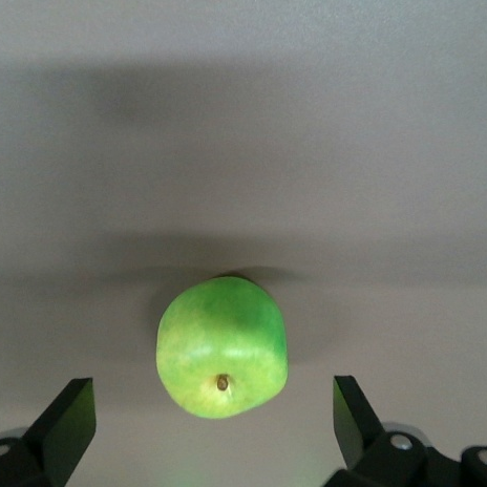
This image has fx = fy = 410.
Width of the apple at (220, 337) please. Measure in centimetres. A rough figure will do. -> 8 cm, roughly.
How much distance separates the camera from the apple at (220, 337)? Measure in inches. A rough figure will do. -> I'd estimate 9 in.
